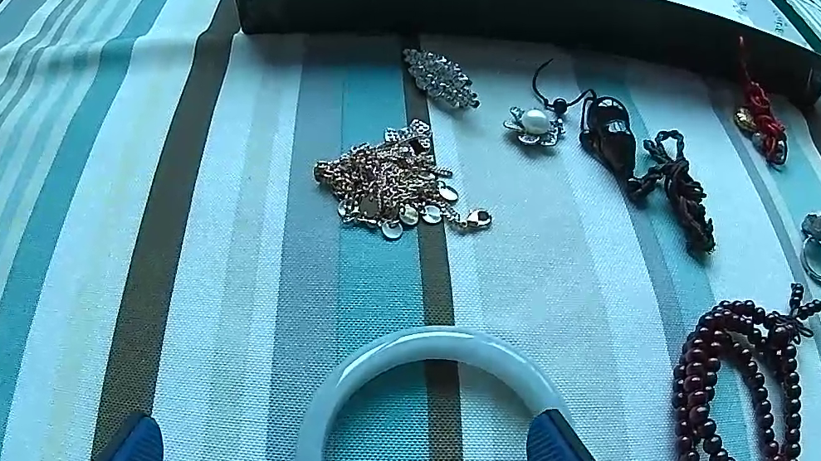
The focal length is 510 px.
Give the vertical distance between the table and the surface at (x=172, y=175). Around 0.0 in
